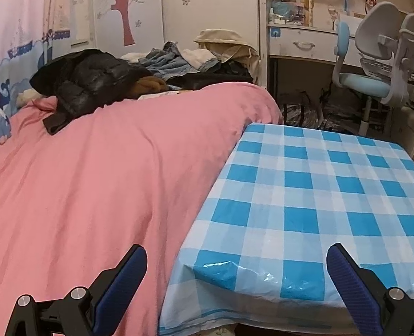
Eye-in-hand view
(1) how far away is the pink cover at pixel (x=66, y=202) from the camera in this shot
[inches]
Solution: 12.4 inches
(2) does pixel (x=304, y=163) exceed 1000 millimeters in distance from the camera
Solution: No
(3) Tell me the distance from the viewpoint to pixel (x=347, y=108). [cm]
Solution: 140.9 centimeters
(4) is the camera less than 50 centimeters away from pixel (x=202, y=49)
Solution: No
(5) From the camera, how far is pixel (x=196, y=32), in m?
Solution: 1.204 meters
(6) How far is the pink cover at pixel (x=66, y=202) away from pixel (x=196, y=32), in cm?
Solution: 126.1 centimeters
